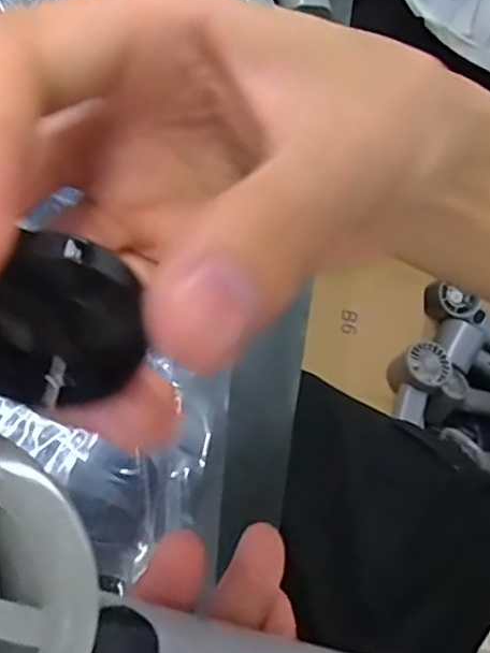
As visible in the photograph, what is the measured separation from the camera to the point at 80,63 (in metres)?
0.104

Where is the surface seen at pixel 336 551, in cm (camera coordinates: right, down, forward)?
(6.5, 16.0, 49.5)

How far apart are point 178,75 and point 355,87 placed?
0.034m

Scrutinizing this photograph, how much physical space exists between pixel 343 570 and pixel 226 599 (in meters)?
0.373

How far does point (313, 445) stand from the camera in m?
0.504

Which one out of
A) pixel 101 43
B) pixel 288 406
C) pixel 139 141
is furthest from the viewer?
pixel 288 406

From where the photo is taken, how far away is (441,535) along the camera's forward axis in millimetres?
484

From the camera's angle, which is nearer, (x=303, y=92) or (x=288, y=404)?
(x=303, y=92)

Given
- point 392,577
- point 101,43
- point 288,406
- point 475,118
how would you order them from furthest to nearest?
1. point 392,577
2. point 288,406
3. point 475,118
4. point 101,43

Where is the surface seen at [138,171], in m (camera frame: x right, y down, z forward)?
(-0.024, -0.034, 0.139)

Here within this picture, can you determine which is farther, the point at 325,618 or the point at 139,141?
the point at 325,618

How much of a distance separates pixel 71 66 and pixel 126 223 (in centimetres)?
4.3

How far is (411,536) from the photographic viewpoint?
1.599 feet

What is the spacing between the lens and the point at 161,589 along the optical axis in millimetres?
140

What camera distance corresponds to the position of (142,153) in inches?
5.44

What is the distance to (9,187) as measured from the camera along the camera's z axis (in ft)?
0.281

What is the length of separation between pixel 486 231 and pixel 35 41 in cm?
14.7

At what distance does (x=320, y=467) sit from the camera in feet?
1.645

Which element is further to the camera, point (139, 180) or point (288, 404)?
point (288, 404)

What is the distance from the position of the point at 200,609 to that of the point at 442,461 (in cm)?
41.0

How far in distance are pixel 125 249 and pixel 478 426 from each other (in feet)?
2.581

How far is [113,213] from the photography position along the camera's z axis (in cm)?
13.9

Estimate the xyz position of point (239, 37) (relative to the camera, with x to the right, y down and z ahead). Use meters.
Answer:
(-0.001, -0.057, 0.122)
